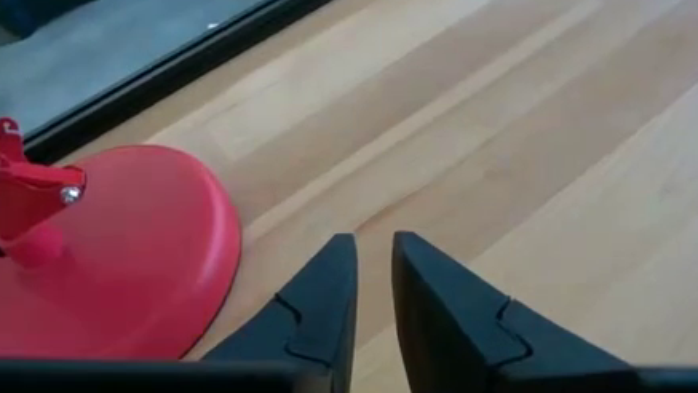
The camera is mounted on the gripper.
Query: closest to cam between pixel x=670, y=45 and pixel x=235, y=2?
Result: Pixel x=670, y=45.
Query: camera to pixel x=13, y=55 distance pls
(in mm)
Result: Approximately 2381 mm.
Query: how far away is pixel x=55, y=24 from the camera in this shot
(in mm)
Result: Approximately 2510 mm.
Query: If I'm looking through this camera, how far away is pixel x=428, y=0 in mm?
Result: Approximately 387 mm.
